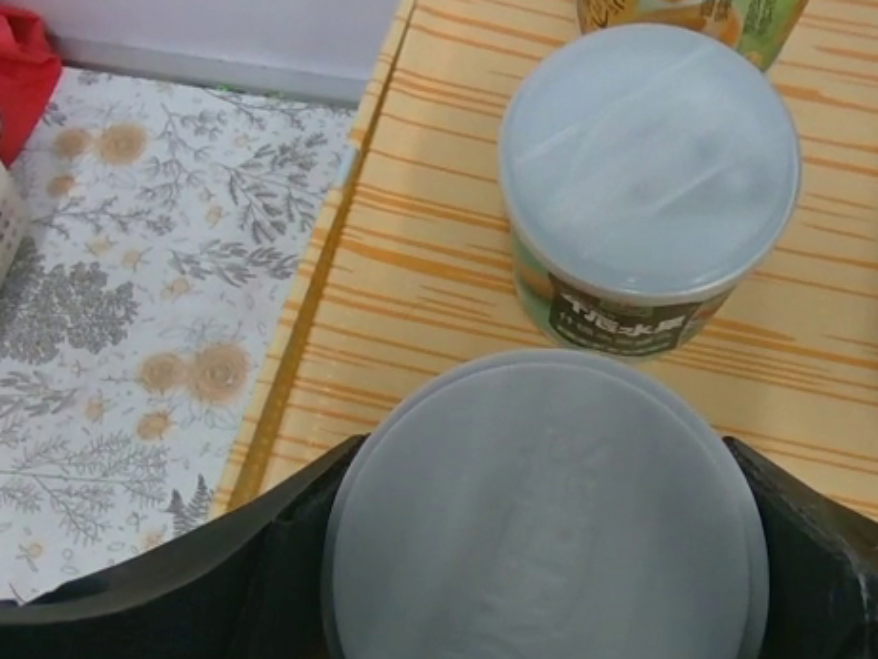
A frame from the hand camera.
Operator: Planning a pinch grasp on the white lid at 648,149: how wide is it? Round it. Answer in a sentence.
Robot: I'd put it at 0.07 metres.
